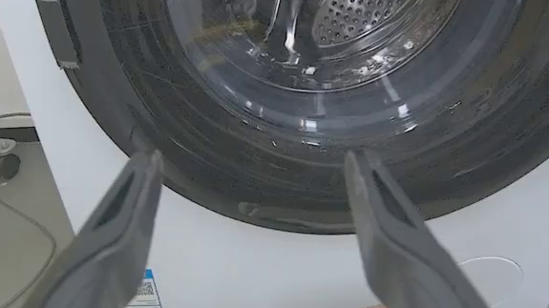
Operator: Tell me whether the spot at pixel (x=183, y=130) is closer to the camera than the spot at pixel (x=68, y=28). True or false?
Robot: false
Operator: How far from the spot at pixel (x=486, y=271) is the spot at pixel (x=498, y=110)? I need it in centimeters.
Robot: 25.4 cm
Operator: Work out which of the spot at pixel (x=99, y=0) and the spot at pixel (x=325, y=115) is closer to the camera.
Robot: the spot at pixel (x=99, y=0)
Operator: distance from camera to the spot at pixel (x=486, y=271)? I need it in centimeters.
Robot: 59.1 cm
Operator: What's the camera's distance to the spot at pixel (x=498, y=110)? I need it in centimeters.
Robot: 42.9 cm
